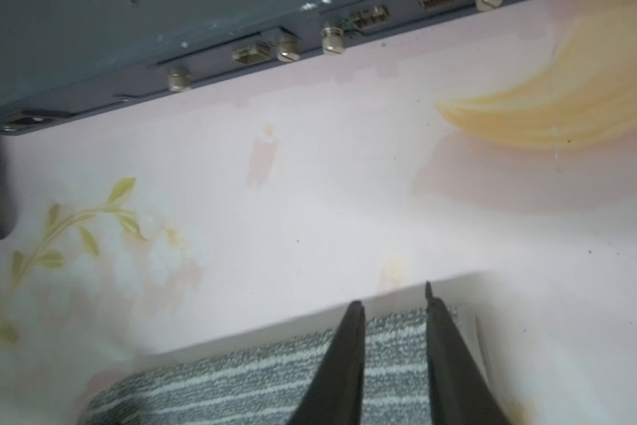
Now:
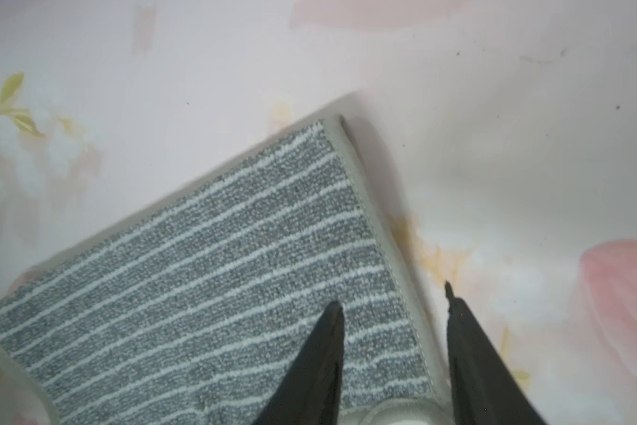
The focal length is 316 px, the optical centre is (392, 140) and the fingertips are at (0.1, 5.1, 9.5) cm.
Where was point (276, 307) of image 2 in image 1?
out of view
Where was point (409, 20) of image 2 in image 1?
[539, 210]
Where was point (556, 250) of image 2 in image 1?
out of view
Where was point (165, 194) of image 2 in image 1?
[264, 324]
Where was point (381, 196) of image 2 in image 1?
[500, 381]
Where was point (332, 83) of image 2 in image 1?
[452, 255]
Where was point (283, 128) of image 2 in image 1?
[396, 288]
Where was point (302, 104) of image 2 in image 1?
[418, 269]
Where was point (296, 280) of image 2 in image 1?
out of view
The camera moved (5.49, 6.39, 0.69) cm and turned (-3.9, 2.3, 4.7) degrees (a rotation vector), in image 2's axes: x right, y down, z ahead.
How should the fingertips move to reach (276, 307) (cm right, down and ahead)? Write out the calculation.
Match in image 1: out of view, so can't triangulate
Depth by eye: about 16.1 cm
Right of the camera: about -5.9 cm
Down from the camera: about 7.9 cm
Offset = (right, down, depth) - fingertips = (-5.9, 7.9, 16.1) - (0.1, 5.1, 9.5) = (-6.0, 2.8, 6.6) cm
Between the fingers? no
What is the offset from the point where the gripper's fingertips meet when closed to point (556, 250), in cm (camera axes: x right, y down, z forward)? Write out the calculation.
Match in image 1: out of view, so can't triangulate
Depth by eye: about 13.1 cm
Right of the camera: about 6.8 cm
Down from the camera: about 4.2 cm
Offset = (right, down, depth) - fingertips = (6.8, 4.2, 13.1) - (0.1, 5.1, 9.5) = (6.7, -0.9, 3.6) cm
Between the fingers? no
